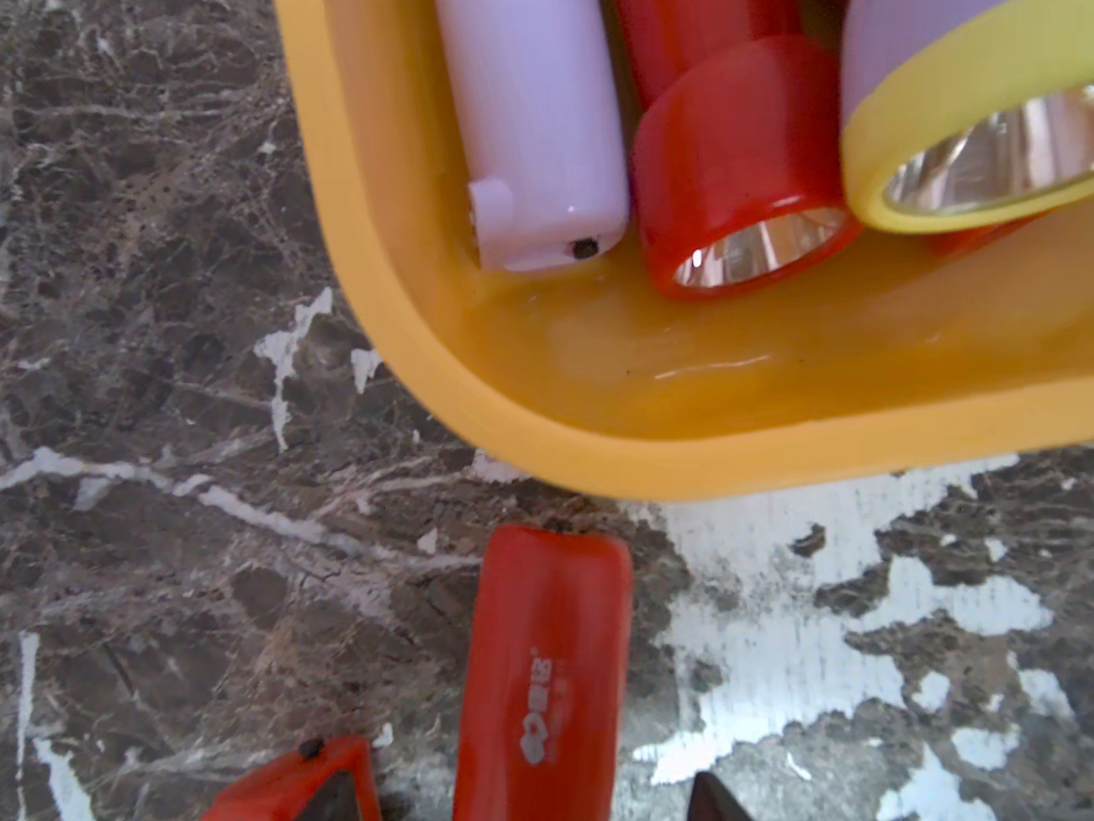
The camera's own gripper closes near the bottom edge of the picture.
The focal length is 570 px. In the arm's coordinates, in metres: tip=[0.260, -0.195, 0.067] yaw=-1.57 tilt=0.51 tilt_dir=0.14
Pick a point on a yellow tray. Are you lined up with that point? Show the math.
Yellow tray: pixel (605, 466)
Spot straight below the gripper: (529, 751)
Offset right in the image ≈ 0.013 m
Offset up in the image ≈ 0.051 m
Image right, in the arm's axes = (cos(yaw), sin(yaw)) = (cos(-1.57), sin(-1.57)) = (0.001, -1.000)
Image up, in the arm's axes = (-sin(yaw), cos(yaw)) = (1.000, 0.001)
Move = offset right × image right + offset up × image up = 0.013 × (0.001, -1.000) + 0.051 × (1.000, 0.001) = (0.051, -0.013) m
New position = tip + move = (0.260, -0.195) + (0.051, -0.013) = (0.311, -0.208) m
Length of the move = √(0.051² + (-0.013)²) = 0.053 m
Lined up (within 0.02 m)? 0.053 ≥ 0.02, so no
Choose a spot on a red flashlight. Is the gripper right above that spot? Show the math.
Red flashlight: pixel (543, 679)
Spot straight below the gripper: (529, 751)
Offset right in the image ≈ 0.003 m
Offset up in the image ≈ 0.013 m
Image right, in the arm's axes = (cos(yaw), sin(yaw)) = (cos(-1.57), sin(-1.57)) = (0.001, -1.000)
Image up, in the arm's axes = (-sin(yaw), cos(yaw)) = (1.000, 0.001)
Move = offset right × image right + offset up × image up = 0.003 × (0.001, -1.000) + 0.013 × (1.000, 0.001) = (0.013, -0.003) m
New position = tip + move = (0.260, -0.195) + (0.013, -0.003) = (0.273, -0.198) m
Length of the move = √(0.013² + (-0.003)²) = 0.013 m
Lined up (within 0.02 m)? 0.013 < 0.02, so yes
